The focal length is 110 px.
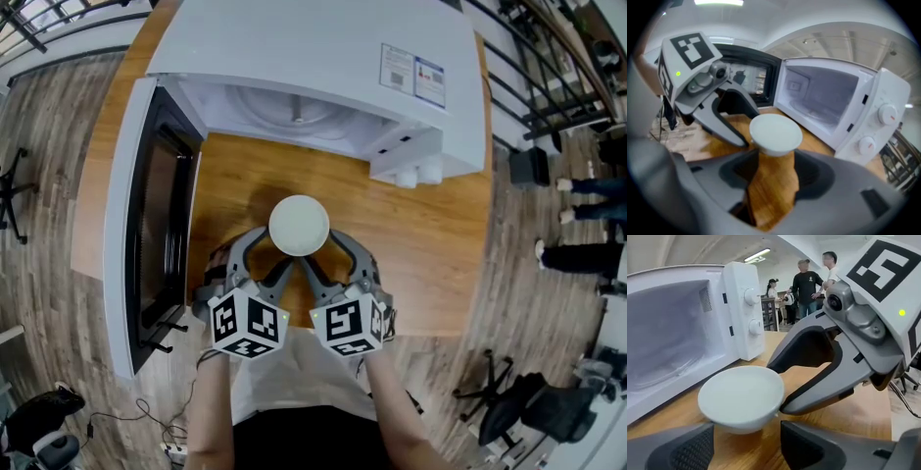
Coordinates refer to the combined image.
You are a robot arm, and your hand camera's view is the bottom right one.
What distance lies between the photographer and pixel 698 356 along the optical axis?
0.863 ft

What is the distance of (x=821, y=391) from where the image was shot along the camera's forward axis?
9.2cm

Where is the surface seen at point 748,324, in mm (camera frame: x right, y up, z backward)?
(-62, 71, -276)

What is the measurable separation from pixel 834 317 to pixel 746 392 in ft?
0.420

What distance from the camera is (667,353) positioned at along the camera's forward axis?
0.298 metres

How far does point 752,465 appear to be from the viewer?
0.091 m

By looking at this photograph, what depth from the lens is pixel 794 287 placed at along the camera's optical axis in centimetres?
238.6

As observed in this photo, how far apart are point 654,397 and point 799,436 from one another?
0.249m

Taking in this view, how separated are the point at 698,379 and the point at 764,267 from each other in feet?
18.595

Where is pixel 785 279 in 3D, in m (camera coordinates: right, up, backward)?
(0.575, 3.043, -4.486)

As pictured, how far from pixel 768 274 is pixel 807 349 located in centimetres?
554.3

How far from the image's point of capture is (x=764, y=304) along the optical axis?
1825 millimetres

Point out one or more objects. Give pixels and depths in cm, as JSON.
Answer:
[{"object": "bowl", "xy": [740, 397], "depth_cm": 10.8}]

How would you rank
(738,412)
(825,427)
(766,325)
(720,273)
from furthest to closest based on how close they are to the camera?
(766,325) > (720,273) > (825,427) > (738,412)

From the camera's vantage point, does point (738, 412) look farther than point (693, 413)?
No

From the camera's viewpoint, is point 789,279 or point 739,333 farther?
point 789,279

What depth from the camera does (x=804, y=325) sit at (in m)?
0.157

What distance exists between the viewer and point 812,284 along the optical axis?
6.957 ft
